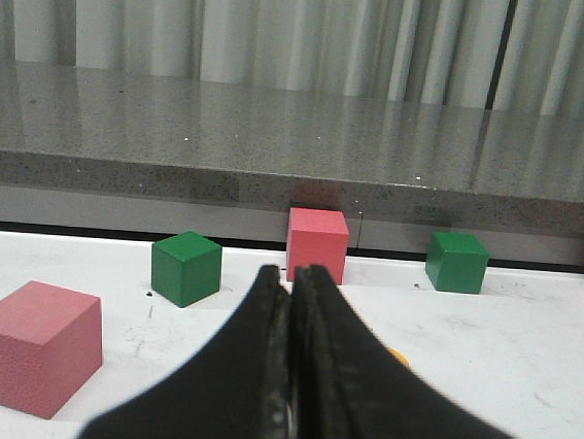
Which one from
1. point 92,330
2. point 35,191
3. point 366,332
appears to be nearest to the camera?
point 366,332

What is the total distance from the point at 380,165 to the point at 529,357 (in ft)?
0.911

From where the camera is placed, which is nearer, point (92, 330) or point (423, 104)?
point (92, 330)

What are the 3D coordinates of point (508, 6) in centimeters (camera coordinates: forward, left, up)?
(110.3, -48.3, 47.5)

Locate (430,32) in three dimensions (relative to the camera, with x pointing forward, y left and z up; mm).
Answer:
(1133, -316, 428)

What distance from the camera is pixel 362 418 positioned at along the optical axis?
62 mm

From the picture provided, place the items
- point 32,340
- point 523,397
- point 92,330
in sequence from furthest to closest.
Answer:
point 523,397 → point 92,330 → point 32,340

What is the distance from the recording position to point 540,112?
3.904 feet

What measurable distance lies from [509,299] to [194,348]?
33.8 cm

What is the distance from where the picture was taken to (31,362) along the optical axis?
33.1 centimetres

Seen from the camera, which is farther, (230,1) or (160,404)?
(230,1)

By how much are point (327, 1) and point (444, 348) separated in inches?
34.98

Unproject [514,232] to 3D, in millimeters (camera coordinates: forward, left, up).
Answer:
(602, -264, -15)

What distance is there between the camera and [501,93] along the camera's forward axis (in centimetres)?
117.6

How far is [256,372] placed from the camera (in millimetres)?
73

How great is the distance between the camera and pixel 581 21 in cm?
110.6

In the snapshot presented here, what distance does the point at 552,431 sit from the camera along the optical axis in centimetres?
37.9

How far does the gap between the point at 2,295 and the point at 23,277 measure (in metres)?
0.032

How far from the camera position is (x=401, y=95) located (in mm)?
1171

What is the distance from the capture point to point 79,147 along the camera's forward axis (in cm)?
58.2

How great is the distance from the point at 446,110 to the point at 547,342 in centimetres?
72.2

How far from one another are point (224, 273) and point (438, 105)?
2.630 feet

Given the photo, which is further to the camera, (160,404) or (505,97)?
(505,97)
